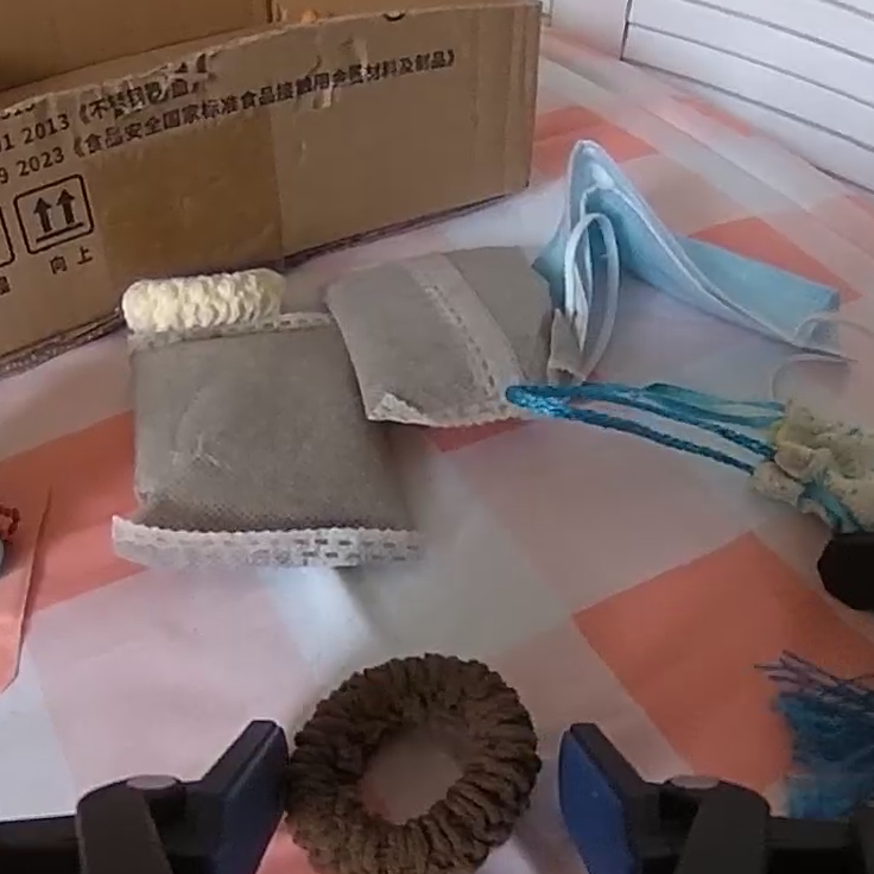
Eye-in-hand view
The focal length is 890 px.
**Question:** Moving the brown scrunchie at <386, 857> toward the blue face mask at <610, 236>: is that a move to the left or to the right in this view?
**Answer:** right

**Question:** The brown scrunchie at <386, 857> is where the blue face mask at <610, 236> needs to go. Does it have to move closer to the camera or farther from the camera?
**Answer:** closer

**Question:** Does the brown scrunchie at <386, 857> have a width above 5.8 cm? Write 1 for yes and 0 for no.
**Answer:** 0

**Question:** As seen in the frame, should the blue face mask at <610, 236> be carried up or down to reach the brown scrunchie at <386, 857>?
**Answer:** down

